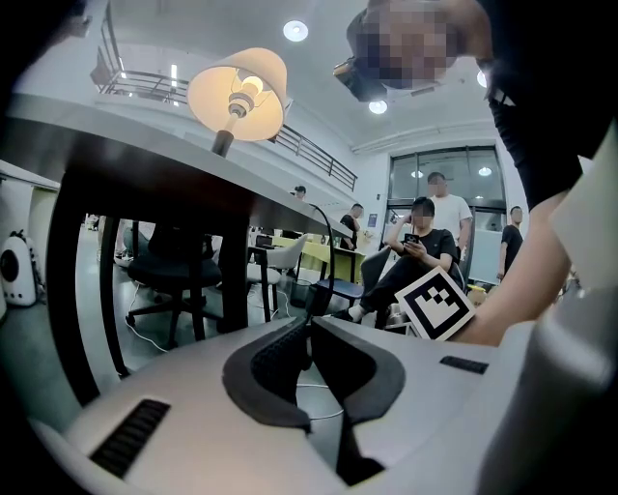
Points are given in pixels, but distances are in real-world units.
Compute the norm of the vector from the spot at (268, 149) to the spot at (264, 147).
11.5 cm
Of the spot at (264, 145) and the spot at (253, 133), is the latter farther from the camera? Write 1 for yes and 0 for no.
0
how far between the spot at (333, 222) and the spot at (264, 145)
348.2 cm
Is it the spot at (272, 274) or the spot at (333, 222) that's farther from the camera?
the spot at (272, 274)
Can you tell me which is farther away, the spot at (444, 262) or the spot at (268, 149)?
the spot at (268, 149)
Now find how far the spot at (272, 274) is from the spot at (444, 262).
119.3 cm
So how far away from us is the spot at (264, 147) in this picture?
276.7 cm
